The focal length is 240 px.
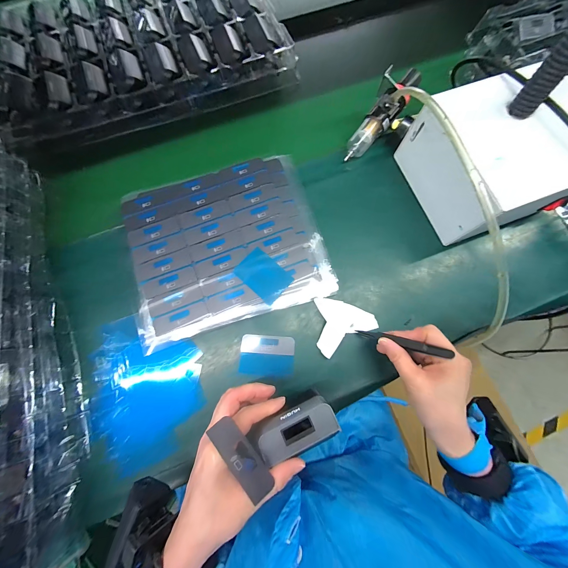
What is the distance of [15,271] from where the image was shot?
10.99 inches

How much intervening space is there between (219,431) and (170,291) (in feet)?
0.628

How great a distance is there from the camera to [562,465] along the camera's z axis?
90.5 centimetres

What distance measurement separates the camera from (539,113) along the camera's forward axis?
11.37 inches

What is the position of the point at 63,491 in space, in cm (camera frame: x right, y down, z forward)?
(-24.3, 22.9, 26.5)

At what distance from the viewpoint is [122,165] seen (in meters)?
0.407

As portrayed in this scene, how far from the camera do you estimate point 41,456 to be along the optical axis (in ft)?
0.859

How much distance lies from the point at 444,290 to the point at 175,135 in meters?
0.516

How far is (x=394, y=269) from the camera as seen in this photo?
0.358 metres

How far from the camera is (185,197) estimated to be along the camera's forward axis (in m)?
0.357

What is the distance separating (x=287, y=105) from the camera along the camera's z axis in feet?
1.514

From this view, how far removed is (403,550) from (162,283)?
1.167 feet

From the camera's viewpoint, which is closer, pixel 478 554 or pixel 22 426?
pixel 478 554

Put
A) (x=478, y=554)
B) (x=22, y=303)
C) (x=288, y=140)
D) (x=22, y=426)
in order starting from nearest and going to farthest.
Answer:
(x=478, y=554), (x=22, y=426), (x=22, y=303), (x=288, y=140)

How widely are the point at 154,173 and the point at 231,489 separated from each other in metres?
0.477

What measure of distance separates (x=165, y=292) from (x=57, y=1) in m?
0.609

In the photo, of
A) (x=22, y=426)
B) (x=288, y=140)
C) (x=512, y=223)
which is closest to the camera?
(x=22, y=426)

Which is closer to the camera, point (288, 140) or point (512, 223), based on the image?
point (512, 223)

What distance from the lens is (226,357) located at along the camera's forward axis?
324 millimetres

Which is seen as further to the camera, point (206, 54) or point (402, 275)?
point (206, 54)

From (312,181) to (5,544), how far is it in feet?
1.719

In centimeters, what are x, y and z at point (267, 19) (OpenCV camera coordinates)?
(-3.0, -47.4, 43.1)

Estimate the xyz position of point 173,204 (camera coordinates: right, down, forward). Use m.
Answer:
(-0.163, -0.117, 0.355)
